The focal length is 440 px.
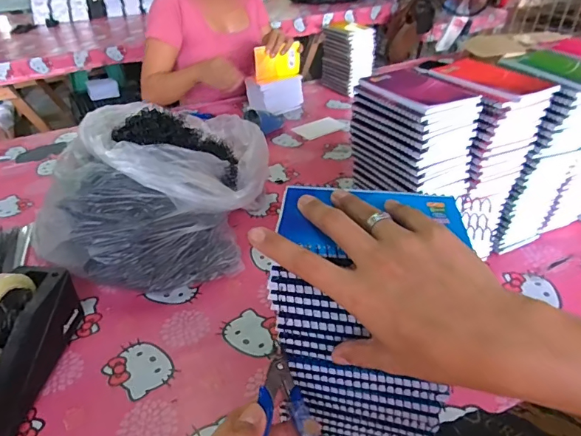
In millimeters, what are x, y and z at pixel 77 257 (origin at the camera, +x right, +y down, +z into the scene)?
(-315, 59, 626)

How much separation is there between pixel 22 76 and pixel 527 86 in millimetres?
2089

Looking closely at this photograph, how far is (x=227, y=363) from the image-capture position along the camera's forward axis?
567 millimetres

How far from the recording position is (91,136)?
0.615m

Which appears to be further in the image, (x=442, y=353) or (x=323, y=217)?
(x=323, y=217)

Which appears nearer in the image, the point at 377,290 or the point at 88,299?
the point at 377,290

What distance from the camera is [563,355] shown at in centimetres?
24.3

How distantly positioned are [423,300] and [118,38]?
270.9 centimetres

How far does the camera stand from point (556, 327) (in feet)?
0.816

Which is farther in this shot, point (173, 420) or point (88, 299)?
point (88, 299)

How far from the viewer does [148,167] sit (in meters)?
0.610

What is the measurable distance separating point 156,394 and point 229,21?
1.115 meters

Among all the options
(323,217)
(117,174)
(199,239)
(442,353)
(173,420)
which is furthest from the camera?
(199,239)

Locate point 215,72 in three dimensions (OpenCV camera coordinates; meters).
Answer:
(-0.196, -0.376, 1.126)

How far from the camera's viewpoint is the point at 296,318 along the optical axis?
0.340m

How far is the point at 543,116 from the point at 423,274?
44.7cm

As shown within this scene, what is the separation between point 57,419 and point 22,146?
86.2 centimetres

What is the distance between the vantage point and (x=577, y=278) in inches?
28.09

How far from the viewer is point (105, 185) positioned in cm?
60.3

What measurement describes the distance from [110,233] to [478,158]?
51.0 cm

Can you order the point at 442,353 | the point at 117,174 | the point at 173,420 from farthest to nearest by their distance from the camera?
the point at 117,174, the point at 173,420, the point at 442,353

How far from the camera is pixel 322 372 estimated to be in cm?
36.4

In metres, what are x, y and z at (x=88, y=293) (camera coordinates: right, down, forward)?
(-0.319, 0.118, 0.668)
